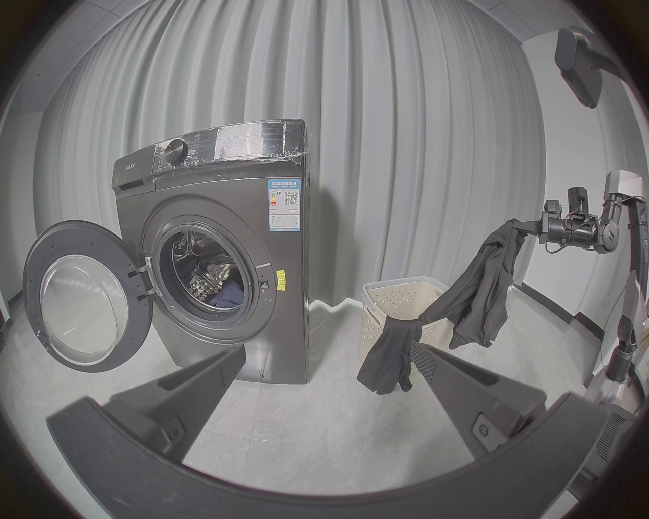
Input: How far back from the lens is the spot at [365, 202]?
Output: Depth: 36.5 inches.
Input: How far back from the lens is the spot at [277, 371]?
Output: Depth: 21.5 inches.
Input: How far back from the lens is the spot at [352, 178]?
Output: Depth: 33.5 inches.
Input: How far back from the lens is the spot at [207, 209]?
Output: Depth: 14.0 inches.
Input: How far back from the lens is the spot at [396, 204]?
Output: Depth: 36.7 inches.
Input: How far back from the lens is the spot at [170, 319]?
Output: Depth: 18.0 inches.
